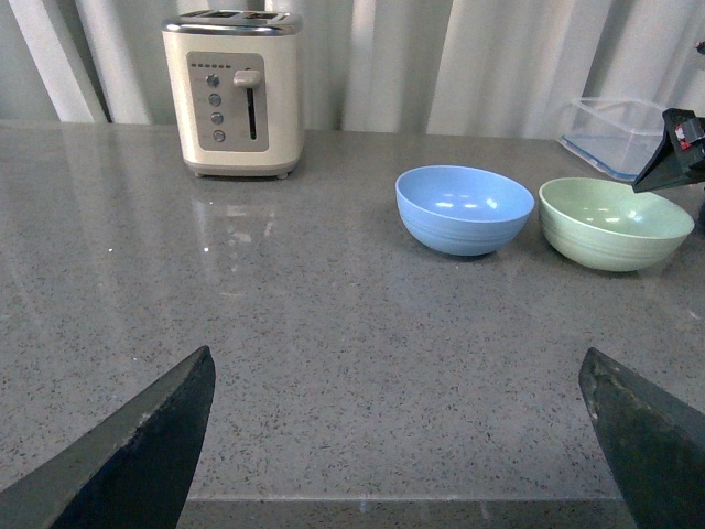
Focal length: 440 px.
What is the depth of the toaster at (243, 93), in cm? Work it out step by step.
True size ≈ 14.5 cm
Edge pixels: (171, 95), (298, 93)
Size in pixels = sqrt((298 - 171)^2 + (95 - 93)^2) = 127 px
Depth = focal length * true size / size in pixels = 440 * 14.5 / 127 = 50.2 cm
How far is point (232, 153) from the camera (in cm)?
53.3
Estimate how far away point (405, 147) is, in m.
0.737
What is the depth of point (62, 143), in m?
0.683
